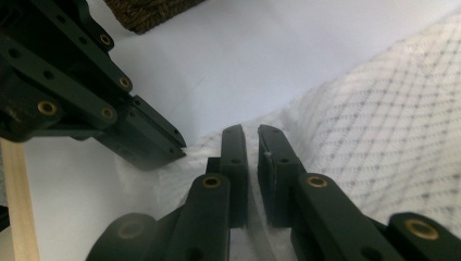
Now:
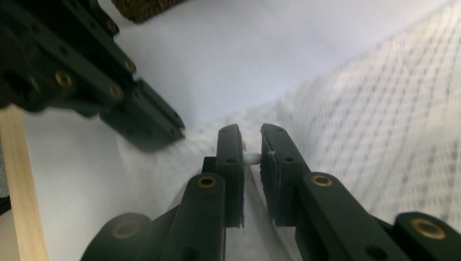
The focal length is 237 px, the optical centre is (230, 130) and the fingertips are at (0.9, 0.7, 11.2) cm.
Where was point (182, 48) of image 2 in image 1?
[183, 59]
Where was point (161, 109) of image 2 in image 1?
[159, 127]
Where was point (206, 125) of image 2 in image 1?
[208, 138]
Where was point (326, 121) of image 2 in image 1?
[332, 126]
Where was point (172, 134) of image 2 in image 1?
[171, 153]
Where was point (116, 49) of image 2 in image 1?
[110, 66]
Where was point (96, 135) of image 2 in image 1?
[94, 155]
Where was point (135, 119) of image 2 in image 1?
[131, 140]
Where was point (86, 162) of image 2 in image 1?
[84, 182]
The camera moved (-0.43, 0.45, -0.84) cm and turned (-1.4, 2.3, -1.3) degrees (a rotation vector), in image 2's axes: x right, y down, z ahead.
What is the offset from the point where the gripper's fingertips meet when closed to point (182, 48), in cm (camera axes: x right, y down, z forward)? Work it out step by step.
In image 1: (183, 59)
Lens distortion: small
Corrected for the turn = (183, 59) rotated by (1.4, -2.3, 1.3) degrees = (174, 51)
Shift in x = 174 − 182 = -8 px, too small to triangulate
Depth by eye ≈ 18.0 cm
Right of the camera = (x − centre x) × depth / focal length = (182 − 230) × 18.0 / 237 = -3.6 cm
Down from the camera = (y − centre y) × depth / focal length = (48 − 130) × 18.0 / 237 = -6.2 cm
Offset = (right, down, depth) − fingertips = (-3.6, -6.2, 18.0) − (0.9, 0.7, 11.2) = (-4.5, -6.9, 6.8) cm
Between the fingers? no
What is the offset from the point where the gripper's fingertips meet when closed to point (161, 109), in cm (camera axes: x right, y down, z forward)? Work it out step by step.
In image 1: (159, 127)
Lens distortion: small
Corrected for the turn = (159, 127) rotated by (1.4, -2.3, 1.3) degrees = (149, 119)
Shift in x = 149 − 161 = -12 px
Pixels from centre = 149 − 230 = -81 px
Depth = (focal length × move right − pixels from centre × move ahead) / shift = (237 × (-0.43) − (-81) × (-0.84)) / (-12) = (-101.91 − 68.04) / (-12) = -169.95 / (-12) = 14.2 cm
Right of the camera = (x − centre x) × depth / focal length = (161 − 230) × 14.2 / 237 = -4.1 cm
Down from the camera = (y − centre y) × depth / focal length = (109 − 130) × 14.2 / 237 = -1.3 cm
Offset = (right, down, depth) − fingertips = (-4.1, -1.3, 14.2) − (0.9, 0.7, 11.2) = (-5.0, -2.0, 3.0) cm
Between the fingers? no
